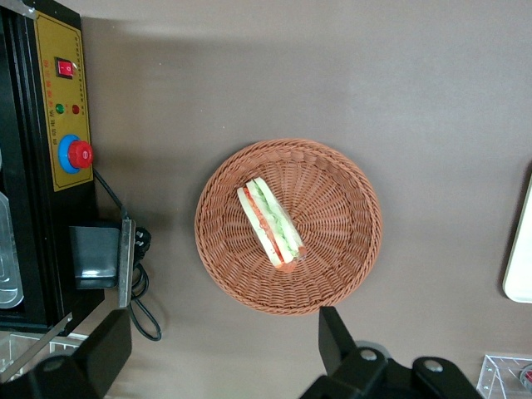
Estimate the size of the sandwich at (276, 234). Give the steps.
True size ≈ 14.9 cm
Edges: (248, 182), (294, 266)
Size in pixels = sqrt((294 - 248)^2 + (266 - 182)^2) = 96 px
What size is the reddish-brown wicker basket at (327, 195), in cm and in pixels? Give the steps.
True size ≈ 29.0 cm
Edges: (195, 226), (381, 226)
Size in pixels = 381 - 195 = 186 px
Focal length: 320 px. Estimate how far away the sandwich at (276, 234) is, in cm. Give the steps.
Distance from the camera = focal length * true size / size in pixels = 320 * 14.9 / 96 = 49.7 cm
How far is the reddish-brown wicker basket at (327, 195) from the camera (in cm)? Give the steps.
Distance from the camera = focal length * true size / size in pixels = 320 * 29.0 / 186 = 49.9 cm
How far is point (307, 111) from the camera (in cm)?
51.3
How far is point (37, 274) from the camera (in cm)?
44.3
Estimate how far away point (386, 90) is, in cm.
49.9
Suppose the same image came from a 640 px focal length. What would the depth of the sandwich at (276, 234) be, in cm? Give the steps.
Distance from the camera = focal length * true size / size in pixels = 640 * 14.9 / 96 = 99.3 cm
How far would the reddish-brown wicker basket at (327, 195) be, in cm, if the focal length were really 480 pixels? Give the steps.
Distance from the camera = focal length * true size / size in pixels = 480 * 29.0 / 186 = 74.8 cm
